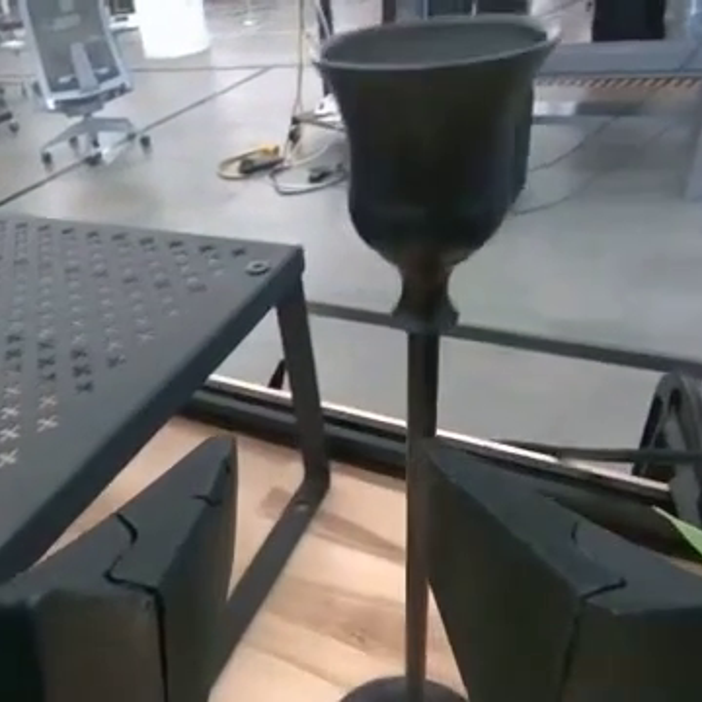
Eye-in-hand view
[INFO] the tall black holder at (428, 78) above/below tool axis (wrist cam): 6.0 centimetres up.
